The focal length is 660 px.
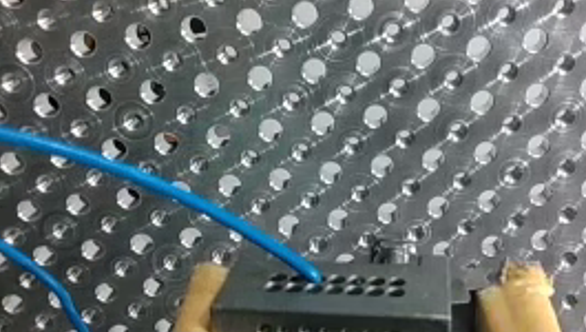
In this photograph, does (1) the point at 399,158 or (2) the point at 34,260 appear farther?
(2) the point at 34,260

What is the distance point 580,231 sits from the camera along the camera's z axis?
266 mm

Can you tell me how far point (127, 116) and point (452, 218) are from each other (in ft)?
0.438

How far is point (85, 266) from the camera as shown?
27.7 cm

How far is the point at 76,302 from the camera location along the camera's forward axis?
0.939ft

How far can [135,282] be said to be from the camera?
10.91 inches

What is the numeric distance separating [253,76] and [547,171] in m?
0.122

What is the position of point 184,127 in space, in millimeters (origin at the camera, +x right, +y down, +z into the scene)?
(-41, -15, 263)

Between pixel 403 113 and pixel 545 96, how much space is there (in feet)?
0.180

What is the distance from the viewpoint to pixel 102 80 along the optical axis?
0.259 metres

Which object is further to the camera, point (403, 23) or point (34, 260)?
point (34, 260)

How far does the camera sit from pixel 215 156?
0.265m

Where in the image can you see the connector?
[332,310]

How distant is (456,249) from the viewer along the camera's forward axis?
27.0 cm

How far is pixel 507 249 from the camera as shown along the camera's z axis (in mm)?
269

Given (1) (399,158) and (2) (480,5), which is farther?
(1) (399,158)

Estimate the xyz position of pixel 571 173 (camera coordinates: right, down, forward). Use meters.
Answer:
(0.112, 0.003, 0.259)

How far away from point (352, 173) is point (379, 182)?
1.2 cm
